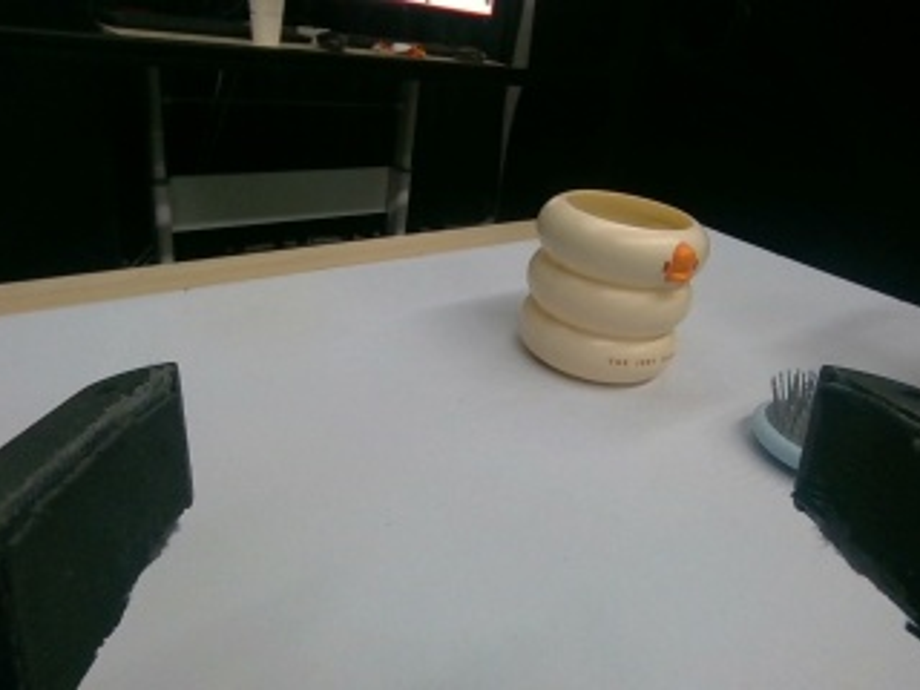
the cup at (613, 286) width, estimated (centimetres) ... 9.8
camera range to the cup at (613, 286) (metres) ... 0.354
